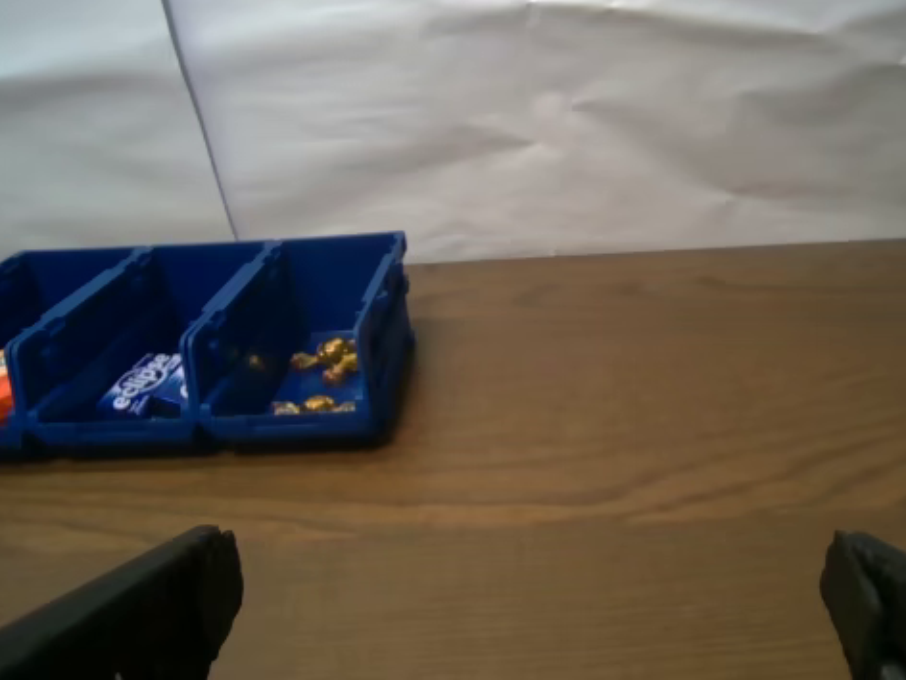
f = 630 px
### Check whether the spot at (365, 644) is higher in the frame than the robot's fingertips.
No.

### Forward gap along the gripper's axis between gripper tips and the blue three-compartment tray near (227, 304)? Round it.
About 26 cm.

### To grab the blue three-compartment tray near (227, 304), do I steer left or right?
Left.

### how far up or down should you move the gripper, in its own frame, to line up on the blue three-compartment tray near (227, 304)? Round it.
Down by 8 cm.

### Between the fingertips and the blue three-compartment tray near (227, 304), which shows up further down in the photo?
The fingertips.

